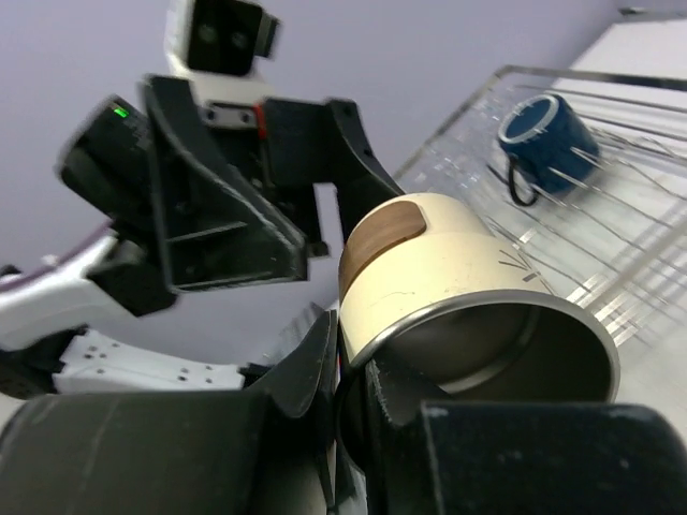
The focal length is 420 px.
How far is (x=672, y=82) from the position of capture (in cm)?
36.8

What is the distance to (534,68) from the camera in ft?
1.815

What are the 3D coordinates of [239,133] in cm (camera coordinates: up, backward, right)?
(7.2, -23.2, -6.2)

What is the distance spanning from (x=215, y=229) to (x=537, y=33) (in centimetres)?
70.7

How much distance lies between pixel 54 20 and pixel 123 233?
41.9 cm

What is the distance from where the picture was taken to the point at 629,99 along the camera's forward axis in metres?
0.540

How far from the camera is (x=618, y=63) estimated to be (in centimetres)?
59.5

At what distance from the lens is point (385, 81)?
0.654m

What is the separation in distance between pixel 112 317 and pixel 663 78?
533mm

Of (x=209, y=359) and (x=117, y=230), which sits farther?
(x=209, y=359)

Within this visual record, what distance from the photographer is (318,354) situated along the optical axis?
97 millimetres

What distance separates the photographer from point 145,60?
1.876 ft

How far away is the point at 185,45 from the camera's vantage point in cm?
21.8

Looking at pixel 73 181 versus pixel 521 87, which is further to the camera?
pixel 521 87

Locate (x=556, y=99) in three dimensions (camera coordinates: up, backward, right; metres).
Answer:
(0.180, -0.457, 0.223)

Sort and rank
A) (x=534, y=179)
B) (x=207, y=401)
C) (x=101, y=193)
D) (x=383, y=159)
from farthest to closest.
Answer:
(x=383, y=159), (x=534, y=179), (x=101, y=193), (x=207, y=401)

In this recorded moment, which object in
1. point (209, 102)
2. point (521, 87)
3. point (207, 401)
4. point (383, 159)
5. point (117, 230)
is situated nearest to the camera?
point (207, 401)

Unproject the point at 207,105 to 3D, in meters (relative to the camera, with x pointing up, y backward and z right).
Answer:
(0.082, -0.216, -0.074)

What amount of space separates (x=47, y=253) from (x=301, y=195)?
60.8 cm

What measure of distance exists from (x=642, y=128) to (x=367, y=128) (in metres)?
0.374

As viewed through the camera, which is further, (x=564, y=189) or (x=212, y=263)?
(x=564, y=189)

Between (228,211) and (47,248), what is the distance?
25.49 inches

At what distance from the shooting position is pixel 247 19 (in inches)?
8.86
